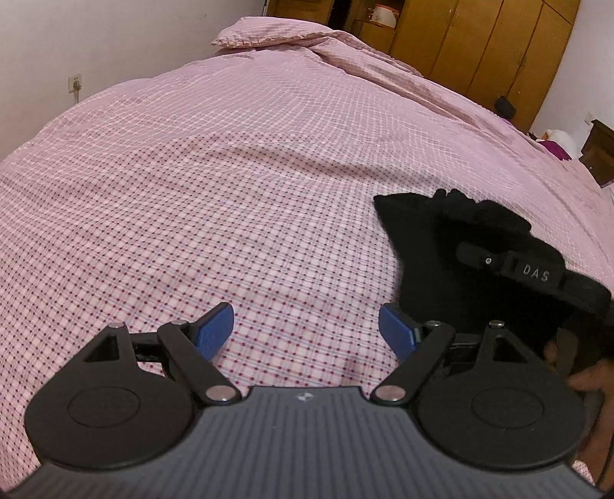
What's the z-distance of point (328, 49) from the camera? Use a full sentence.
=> From the viewpoint of this photo, point (328, 49) is 806 mm away.
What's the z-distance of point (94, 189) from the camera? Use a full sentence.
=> From the viewpoint of this photo, point (94, 189) is 219 mm away.
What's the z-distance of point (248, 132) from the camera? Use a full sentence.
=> From the viewpoint of this photo, point (248, 132) is 337 mm away.
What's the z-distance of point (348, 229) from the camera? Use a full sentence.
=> From the viewpoint of this photo, point (348, 229) is 264 mm away.
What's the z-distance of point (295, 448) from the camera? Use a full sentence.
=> From the viewpoint of this photo, point (295, 448) is 44 mm away.
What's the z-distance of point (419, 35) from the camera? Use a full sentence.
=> From the viewpoint of this photo, point (419, 35) is 1959 mm away.
